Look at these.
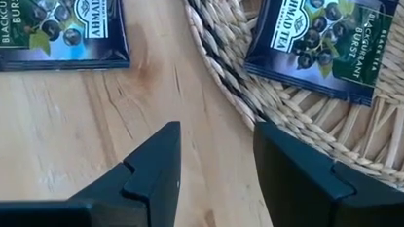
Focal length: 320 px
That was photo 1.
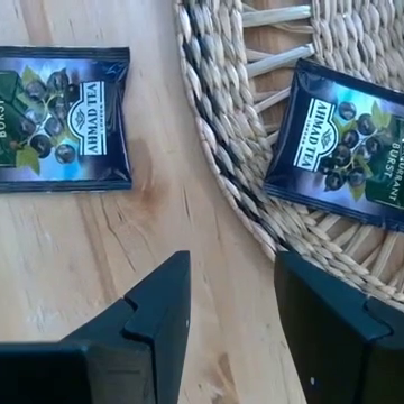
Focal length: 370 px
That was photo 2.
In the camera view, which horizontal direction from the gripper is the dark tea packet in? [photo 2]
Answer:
Right
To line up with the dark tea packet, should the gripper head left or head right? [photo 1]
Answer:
Right
